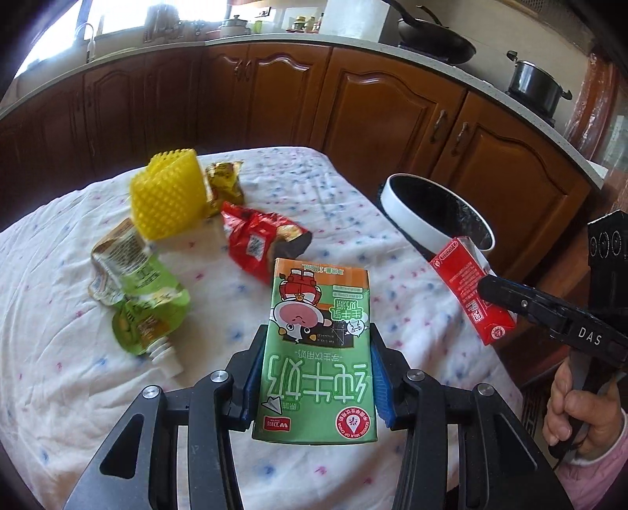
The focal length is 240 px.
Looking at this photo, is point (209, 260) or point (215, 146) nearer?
point (209, 260)

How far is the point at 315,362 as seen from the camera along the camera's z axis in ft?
0.31

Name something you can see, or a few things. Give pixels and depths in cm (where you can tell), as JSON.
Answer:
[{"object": "yellow spiky foam net", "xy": [169, 192]}, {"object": "green milk carton", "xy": [319, 345], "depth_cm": 9.8}, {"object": "red carton", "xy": [469, 288], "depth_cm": 15.0}, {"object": "red snack bag", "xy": [258, 239], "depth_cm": 19.4}, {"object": "flowered tablecloth", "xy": [59, 353]}, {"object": "crumpled wrapper", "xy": [117, 251], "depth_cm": 16.8}]

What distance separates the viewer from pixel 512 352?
25.64 inches

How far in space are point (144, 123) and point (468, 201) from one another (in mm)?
1576

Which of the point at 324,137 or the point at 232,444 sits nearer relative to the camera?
the point at 232,444

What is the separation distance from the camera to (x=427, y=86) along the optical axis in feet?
1.67

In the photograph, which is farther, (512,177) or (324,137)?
(324,137)

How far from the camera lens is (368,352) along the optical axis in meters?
0.10

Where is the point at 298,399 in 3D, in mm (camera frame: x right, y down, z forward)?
(-7, 51, 83)

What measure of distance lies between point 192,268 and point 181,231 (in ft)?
0.18

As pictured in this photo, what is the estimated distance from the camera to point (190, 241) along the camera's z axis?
239 mm

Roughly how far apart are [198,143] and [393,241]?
1.57 metres

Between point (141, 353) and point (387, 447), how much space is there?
0.634ft

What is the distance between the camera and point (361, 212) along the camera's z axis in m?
0.33

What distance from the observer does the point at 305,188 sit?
1.152 feet

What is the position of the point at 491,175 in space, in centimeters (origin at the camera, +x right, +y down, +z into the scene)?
(49.4, -25.3, 55.2)

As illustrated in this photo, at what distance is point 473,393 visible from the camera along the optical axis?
6.3 cm
